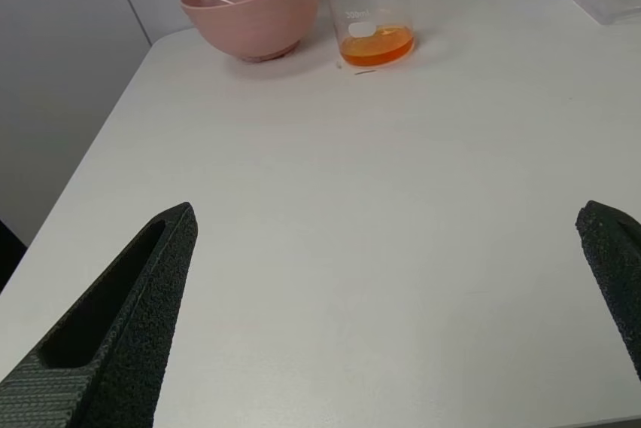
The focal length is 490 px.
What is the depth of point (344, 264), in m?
0.293
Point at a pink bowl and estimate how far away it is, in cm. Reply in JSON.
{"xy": [257, 27], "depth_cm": 47.2}
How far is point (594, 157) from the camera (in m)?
0.309
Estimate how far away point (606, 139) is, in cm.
31.9
